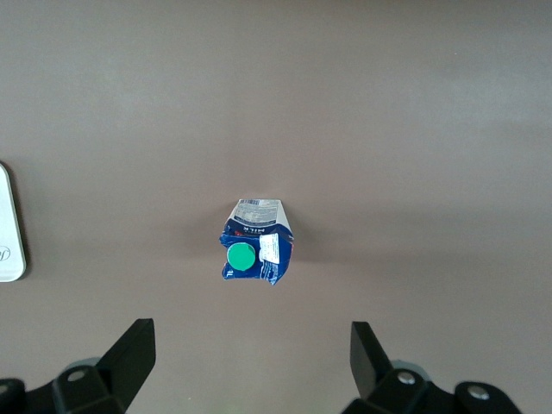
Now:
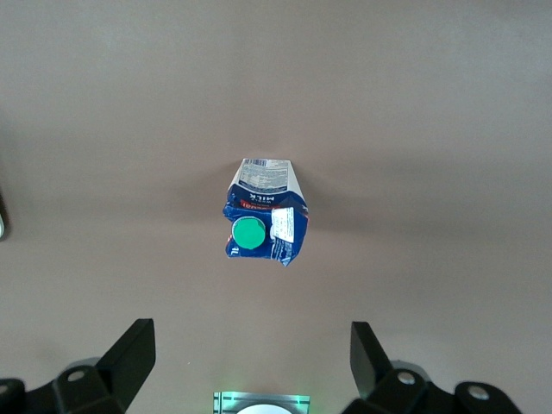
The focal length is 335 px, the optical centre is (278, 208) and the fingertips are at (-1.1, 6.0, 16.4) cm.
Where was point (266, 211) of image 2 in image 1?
[255, 237]
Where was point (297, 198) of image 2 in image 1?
[284, 229]
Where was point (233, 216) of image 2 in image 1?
[227, 243]
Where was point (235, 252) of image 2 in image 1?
[229, 274]
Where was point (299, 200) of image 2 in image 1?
[286, 231]
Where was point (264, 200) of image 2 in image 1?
[255, 231]
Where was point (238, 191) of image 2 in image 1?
[233, 224]
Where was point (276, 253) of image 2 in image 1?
[264, 273]
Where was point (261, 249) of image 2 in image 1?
[252, 271]
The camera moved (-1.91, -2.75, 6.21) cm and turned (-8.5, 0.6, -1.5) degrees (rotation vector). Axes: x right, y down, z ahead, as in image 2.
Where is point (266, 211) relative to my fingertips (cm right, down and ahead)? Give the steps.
In image 1: (255, 237)
Lens distortion: small
Without the rotation = (255, 237) rotated by (8.5, -0.6, 1.5) degrees = (251, 187)
Disparity in y = 187 - 211 = -24 px
Pixels from centre = 187 - 208 = -21 px
Depth = (focal length × move down - pixels from centre × move ahead) / disparity = (335 × (-2.75) - (-21) × 6.21) / (-24) = (-921.25 - (-130.41)) / (-24) = -790.84 / (-24) = 33.0 cm
Right of the camera = (x - centre x) × depth / focal length = (266 - 278) × 33.0 / 335 = -1.2 cm
Down from the camera = (y - centre y) × depth / focal length = (211 - 208) × 33.0 / 335 = 0.3 cm
Offset = (right, down, depth) - fingertips = (-1.2, 0.3, 33.0) - (-1.1, 6.0, 16.4) = (-0.1, -5.7, 16.6) cm
Would closing now pinch that exact spot? no
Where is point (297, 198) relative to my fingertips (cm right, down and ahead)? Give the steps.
In image 1: (284, 229)
Lens distortion: small
Without the rotation = (284, 229) rotated by (8.5, -0.6, 1.5) degrees = (281, 179)
Disparity in y = 179 - 198 = -19 px
Pixels from centre = 179 - 208 = -29 px
Depth = (focal length × move down - pixels from centre × move ahead) / disparity = (335 × (-2.75) - (-29) × 6.21) / (-19) = (-921.25 - (-180.09)) / (-19) = -741.16 / (-19) = 39.0 cm
Right of the camera = (x - centre x) × depth / focal length = (297 - 278) × 39.0 / 335 = 2.2 cm
Down from the camera = (y - centre y) × depth / focal length = (198 - 208) × 39.0 / 335 = -1.2 cm
Offset = (right, down, depth) - fingertips = (2.2, -1.2, 39.0) - (-1.1, 6.0, 16.4) = (3.3, -7.2, 22.6) cm
Would closing now pinch that exact spot? no
